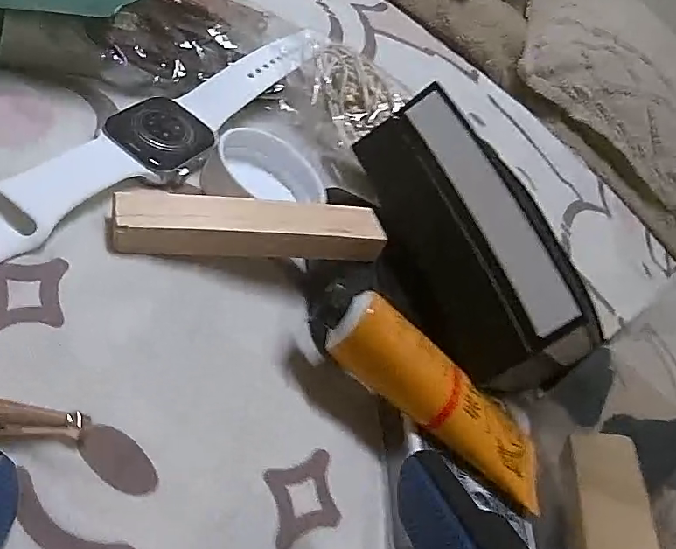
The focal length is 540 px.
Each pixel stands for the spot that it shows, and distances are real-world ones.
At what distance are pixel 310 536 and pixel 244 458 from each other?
2.9 centimetres

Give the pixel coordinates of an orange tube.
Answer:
(433, 383)

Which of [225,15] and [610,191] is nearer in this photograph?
[225,15]

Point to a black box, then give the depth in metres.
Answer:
[478, 233], 0.188 metres

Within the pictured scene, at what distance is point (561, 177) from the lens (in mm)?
541

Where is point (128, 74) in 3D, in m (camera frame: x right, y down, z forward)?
(-0.086, -0.088, 0.209)

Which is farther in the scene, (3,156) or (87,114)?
(87,114)

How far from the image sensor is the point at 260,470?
0.462 feet

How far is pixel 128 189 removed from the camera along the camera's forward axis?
17.6 cm

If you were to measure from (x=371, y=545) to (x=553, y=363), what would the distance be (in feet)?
0.330

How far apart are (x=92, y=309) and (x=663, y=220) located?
856mm

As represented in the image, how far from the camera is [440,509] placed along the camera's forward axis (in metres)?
0.095

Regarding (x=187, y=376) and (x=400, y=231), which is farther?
(x=400, y=231)

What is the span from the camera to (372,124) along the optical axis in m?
0.260

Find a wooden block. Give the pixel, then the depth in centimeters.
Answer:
[241, 226], 17.3 centimeters

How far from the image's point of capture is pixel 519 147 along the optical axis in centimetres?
50.2

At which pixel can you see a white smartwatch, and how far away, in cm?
(144, 146), 18.6 cm

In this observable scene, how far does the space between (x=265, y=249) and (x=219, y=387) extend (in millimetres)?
52

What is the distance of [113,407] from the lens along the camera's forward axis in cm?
12.5

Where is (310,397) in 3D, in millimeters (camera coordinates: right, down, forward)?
(-8, 39, 169)

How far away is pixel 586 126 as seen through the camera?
0.684 m
